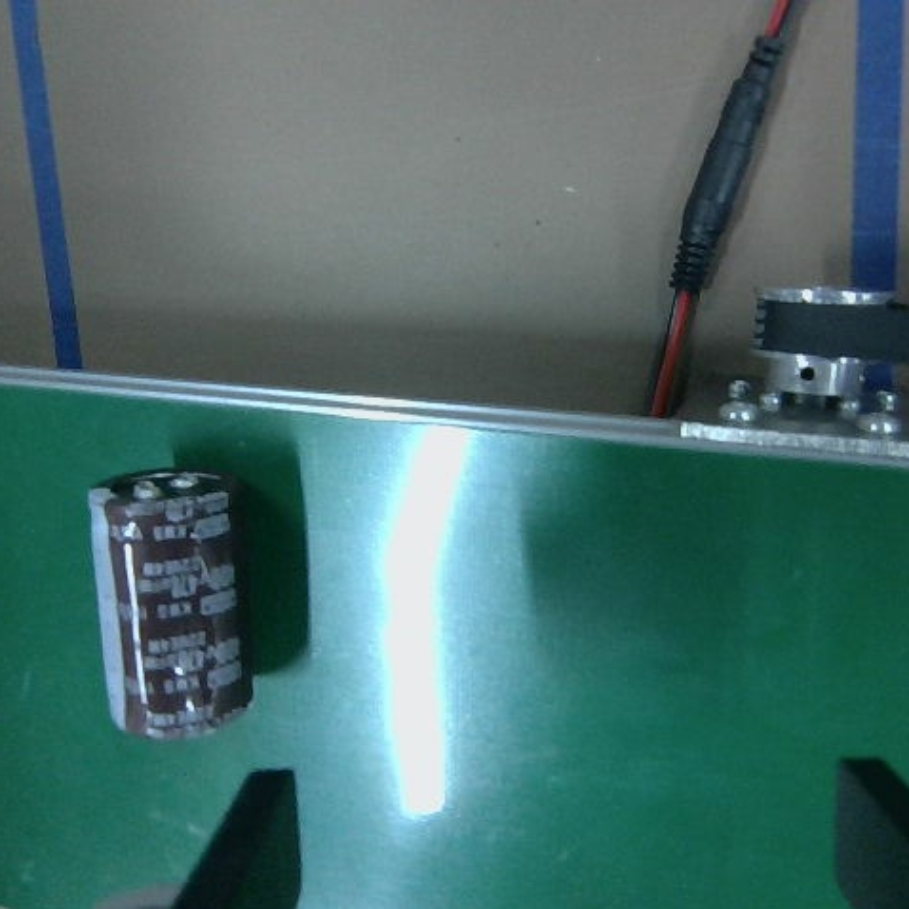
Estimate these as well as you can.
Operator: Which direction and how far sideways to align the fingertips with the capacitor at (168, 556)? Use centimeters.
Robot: left: 8.0 cm
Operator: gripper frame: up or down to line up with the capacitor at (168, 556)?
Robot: up
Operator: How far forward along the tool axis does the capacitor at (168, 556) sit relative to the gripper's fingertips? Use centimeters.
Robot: about 2.6 cm
